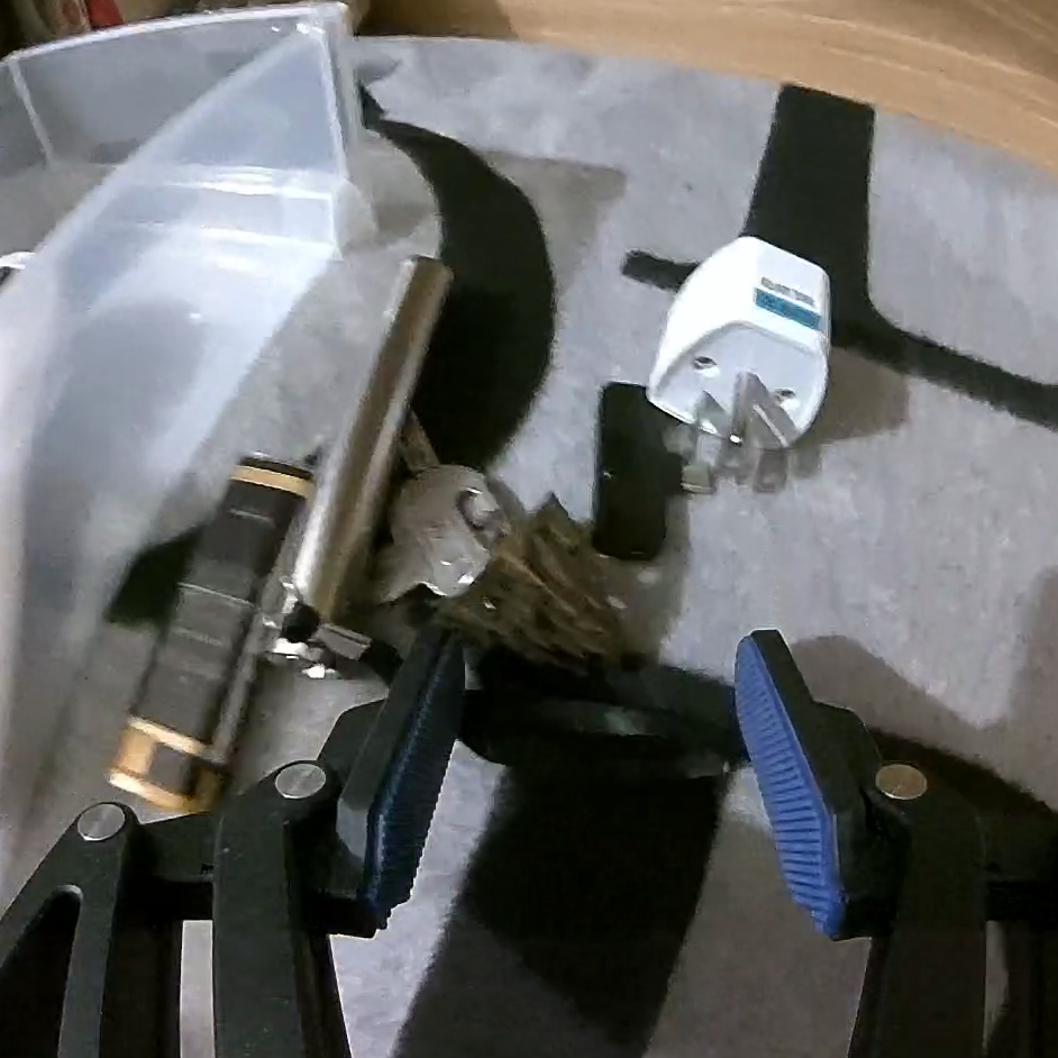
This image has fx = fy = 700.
* **the white plug at <754, 311> distance to camera:** 13.4 centimetres.
* **the white plug at <754, 311> est. width:** 3.6 centimetres.
